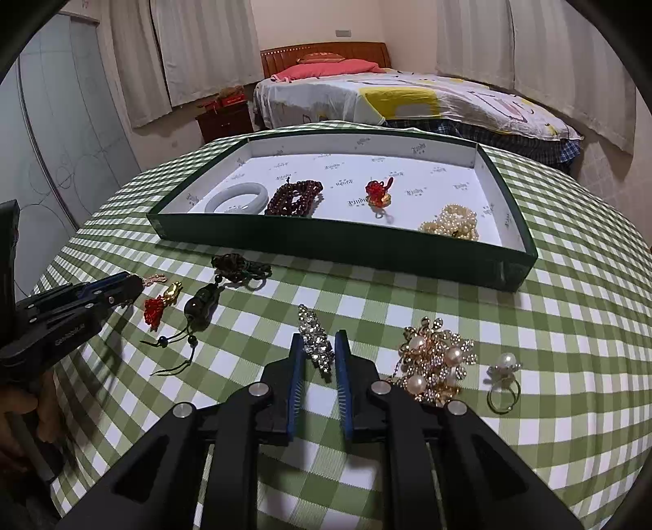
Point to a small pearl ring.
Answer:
[504, 381]

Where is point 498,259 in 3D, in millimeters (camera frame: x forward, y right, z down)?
(116, 104, -12)

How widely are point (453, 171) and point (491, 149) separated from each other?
257 mm

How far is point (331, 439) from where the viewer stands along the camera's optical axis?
96 millimetres

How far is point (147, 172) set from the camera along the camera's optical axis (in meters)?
0.477

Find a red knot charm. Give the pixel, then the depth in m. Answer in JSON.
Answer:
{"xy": [377, 192], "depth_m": 0.199}

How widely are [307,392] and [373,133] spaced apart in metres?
0.295

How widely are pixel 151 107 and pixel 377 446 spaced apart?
2678 mm

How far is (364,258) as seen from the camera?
6.16 inches

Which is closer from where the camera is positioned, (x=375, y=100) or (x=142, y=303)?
(x=142, y=303)

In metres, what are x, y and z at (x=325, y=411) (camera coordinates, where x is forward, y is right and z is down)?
(0.106, 0.004, 0.062)

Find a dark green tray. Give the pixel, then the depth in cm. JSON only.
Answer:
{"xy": [367, 249], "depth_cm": 14.9}

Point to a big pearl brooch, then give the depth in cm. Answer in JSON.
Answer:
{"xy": [436, 365], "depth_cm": 9.9}

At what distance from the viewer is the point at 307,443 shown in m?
0.096

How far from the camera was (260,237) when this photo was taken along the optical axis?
174 mm

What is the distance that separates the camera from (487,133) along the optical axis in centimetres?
53.7

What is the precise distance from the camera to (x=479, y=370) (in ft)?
0.341

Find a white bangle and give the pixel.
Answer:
(237, 198)

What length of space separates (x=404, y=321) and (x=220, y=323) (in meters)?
0.110

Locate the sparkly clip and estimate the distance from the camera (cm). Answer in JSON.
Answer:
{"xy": [316, 345], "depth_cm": 12.3}

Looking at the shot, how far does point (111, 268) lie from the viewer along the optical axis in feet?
0.712

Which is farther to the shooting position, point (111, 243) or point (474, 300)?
point (111, 243)

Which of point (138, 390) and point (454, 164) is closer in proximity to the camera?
point (138, 390)
